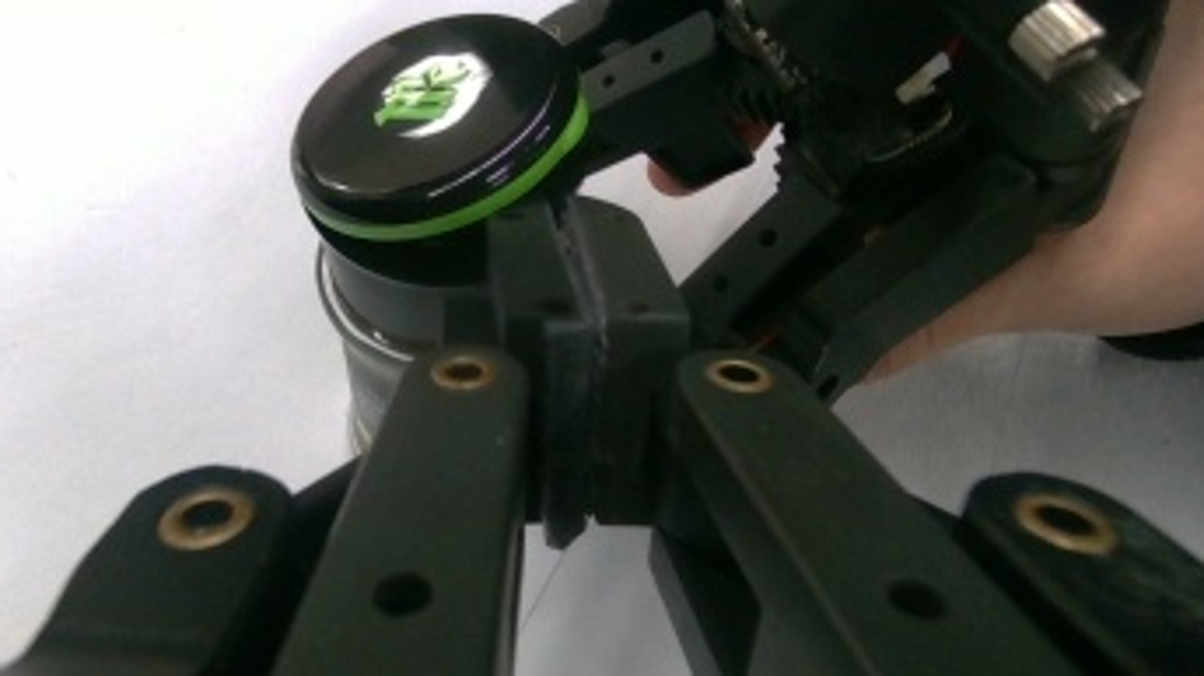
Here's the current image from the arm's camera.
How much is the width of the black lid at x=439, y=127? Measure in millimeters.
About 41 mm.
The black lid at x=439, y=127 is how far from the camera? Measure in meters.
Roughly 0.103 m.
